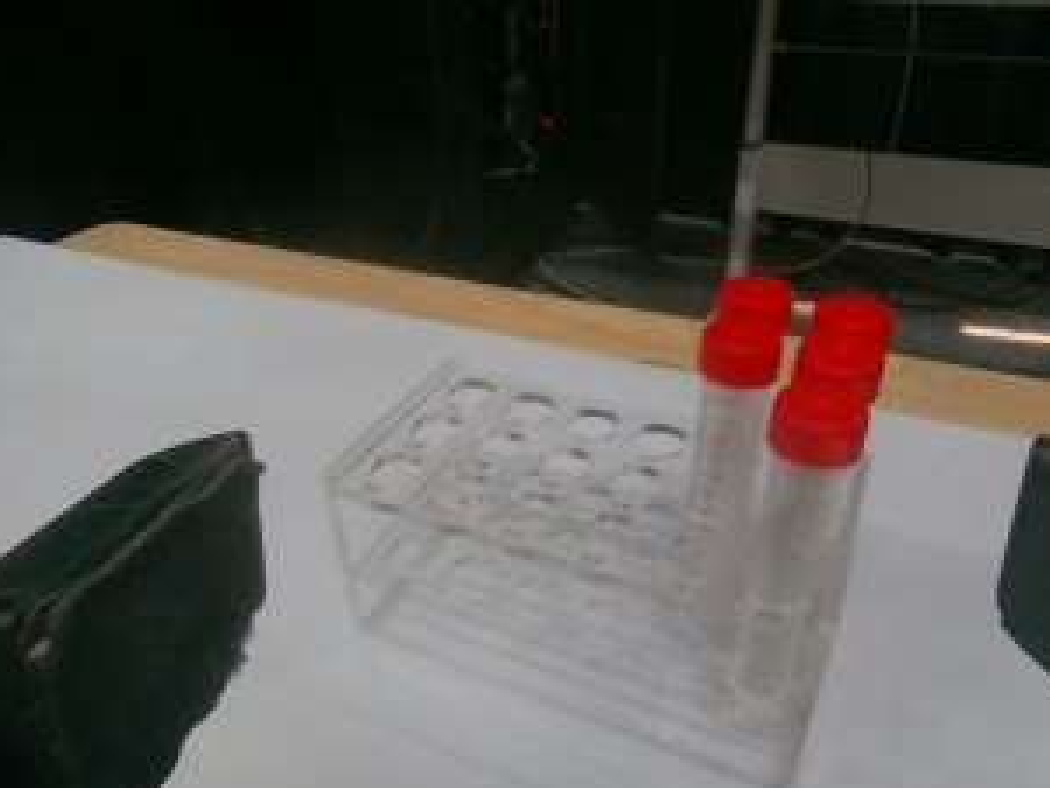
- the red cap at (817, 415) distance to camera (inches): 6.4
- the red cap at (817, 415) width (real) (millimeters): 21
